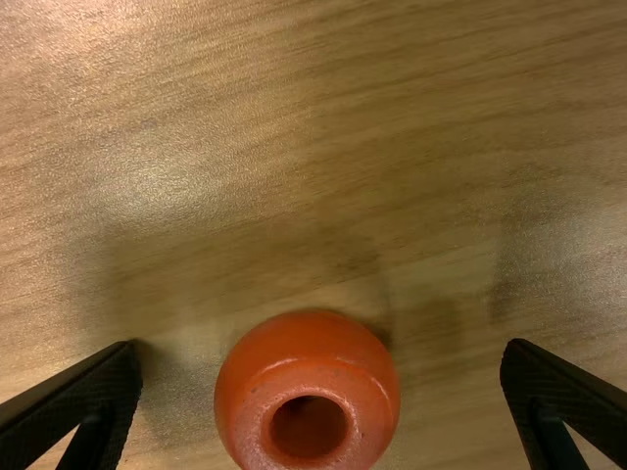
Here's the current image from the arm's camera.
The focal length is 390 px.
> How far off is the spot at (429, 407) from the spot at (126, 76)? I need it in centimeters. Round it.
11 centimeters
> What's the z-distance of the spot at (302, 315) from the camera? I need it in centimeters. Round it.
9 centimeters
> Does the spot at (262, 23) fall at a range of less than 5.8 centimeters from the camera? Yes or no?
No
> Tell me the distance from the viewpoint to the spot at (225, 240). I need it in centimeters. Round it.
9 centimeters
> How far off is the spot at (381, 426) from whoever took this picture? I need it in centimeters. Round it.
8 centimeters
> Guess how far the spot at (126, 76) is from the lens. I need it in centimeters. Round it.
8 centimeters
